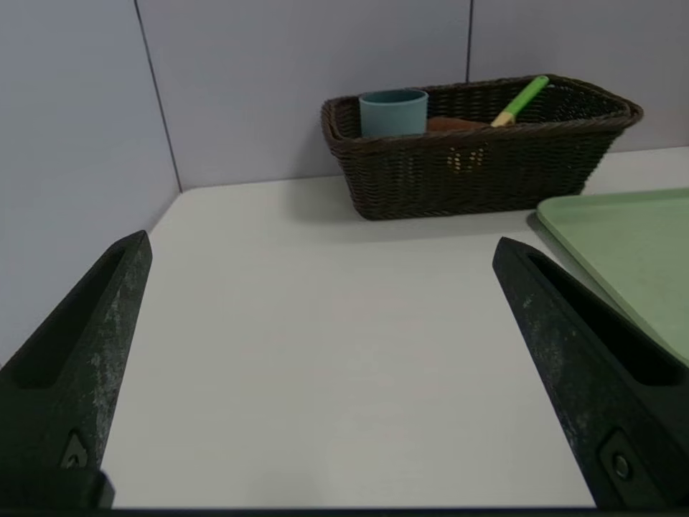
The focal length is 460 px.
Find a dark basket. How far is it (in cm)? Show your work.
Pixel: (477, 169)
Opposite edges: (337, 163), (624, 131)
Apparent span = sqrt((624 - 337)^2 + (163 - 131)^2) = 289 px
Real span: about 26.1 cm
Distance = focal length * real span / apparent span = 460 * 26.1 / 289 = 41.5 cm
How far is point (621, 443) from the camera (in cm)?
7.5
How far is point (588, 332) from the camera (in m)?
0.086
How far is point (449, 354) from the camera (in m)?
0.310
